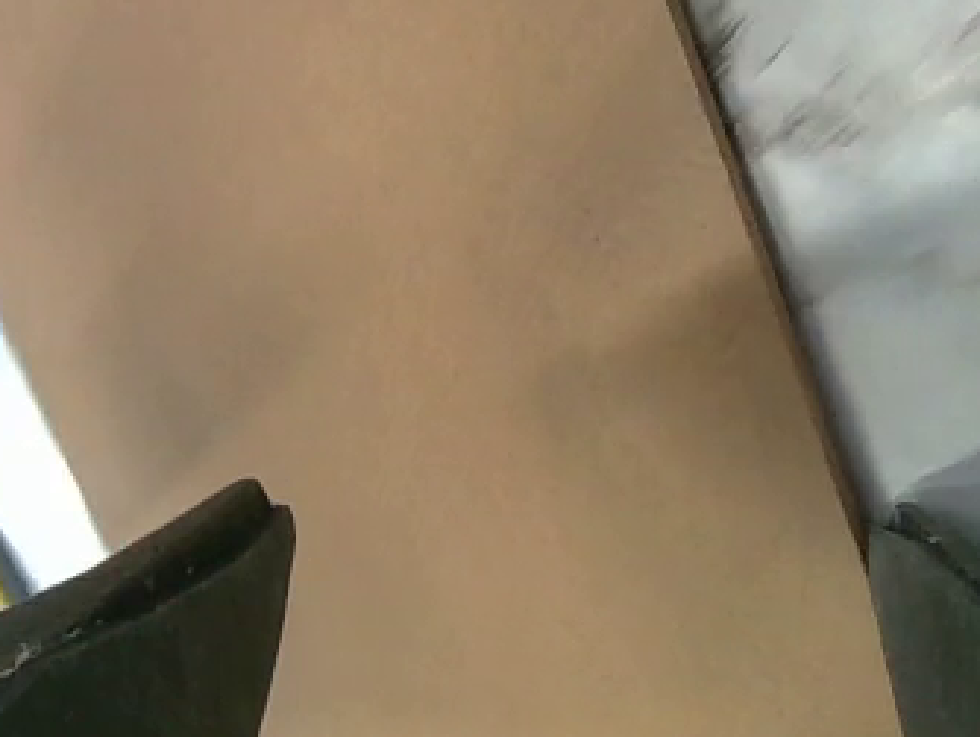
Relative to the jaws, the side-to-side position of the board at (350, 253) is 4.2 cm left.
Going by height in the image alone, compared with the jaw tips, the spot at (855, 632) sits lower.
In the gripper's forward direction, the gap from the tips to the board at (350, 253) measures 6.7 cm.
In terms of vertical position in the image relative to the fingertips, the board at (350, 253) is further up.
